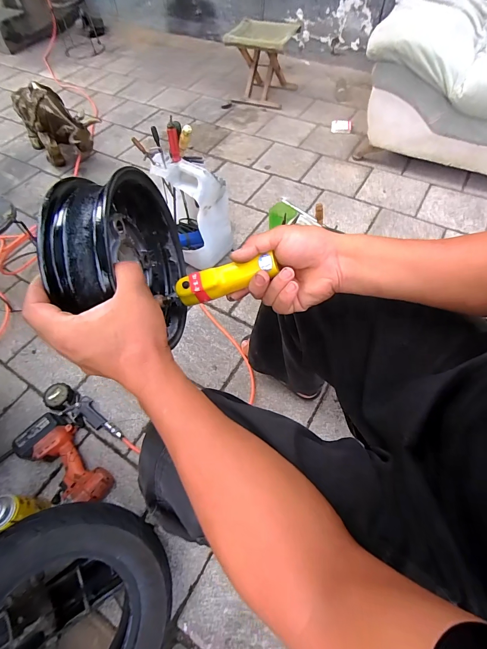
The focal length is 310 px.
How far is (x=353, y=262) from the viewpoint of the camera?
0.370 metres

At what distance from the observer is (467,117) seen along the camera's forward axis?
43.22 inches

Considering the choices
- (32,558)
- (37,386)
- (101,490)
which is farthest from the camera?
(37,386)

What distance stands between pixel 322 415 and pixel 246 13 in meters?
2.501

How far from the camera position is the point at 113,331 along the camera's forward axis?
27.2 centimetres

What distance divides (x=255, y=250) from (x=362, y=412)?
274mm

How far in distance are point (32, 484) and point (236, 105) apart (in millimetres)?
1934

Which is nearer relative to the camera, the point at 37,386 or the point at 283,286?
the point at 283,286

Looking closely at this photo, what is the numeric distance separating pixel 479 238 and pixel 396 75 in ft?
3.764

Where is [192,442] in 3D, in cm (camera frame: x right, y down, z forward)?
(-4.2, 9.8, 26.1)

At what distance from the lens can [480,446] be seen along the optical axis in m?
0.262

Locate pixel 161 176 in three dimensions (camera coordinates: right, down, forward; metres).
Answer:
(-0.245, -0.440, 0.935)

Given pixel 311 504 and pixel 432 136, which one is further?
pixel 432 136

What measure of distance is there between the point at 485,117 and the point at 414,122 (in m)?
0.258

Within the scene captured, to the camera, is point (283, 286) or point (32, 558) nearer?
point (283, 286)

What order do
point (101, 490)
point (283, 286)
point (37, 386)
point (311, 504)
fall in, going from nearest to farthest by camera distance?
point (311, 504) < point (283, 286) < point (101, 490) < point (37, 386)

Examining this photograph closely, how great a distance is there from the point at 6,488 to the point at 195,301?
0.732 meters

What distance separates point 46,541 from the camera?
45.0cm

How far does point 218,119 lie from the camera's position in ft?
5.586

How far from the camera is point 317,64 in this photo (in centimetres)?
197.4

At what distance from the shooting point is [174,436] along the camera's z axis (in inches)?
10.40

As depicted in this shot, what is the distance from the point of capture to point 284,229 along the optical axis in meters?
0.375

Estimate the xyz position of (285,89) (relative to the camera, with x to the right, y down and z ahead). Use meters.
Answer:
(0.242, -1.368, 1.830)
